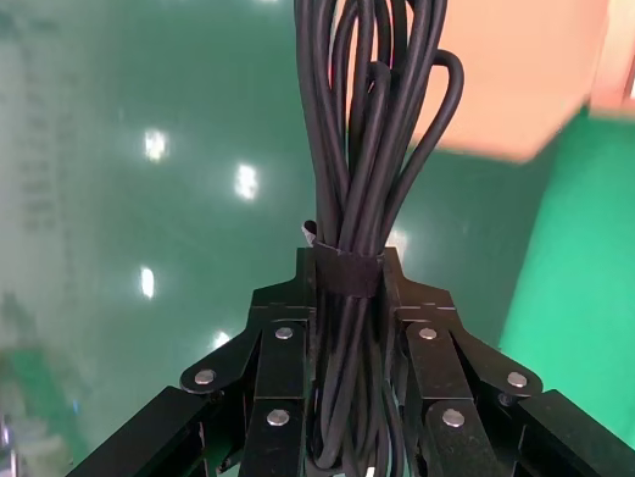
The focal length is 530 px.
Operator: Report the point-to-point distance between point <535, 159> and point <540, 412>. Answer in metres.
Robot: 0.359 m.
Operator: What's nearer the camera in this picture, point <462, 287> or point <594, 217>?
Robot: Point <594, 217>.
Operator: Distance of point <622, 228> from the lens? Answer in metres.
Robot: 0.379 m.
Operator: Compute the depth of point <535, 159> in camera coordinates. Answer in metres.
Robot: 0.419 m.
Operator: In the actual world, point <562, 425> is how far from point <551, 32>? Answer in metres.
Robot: 0.354 m.
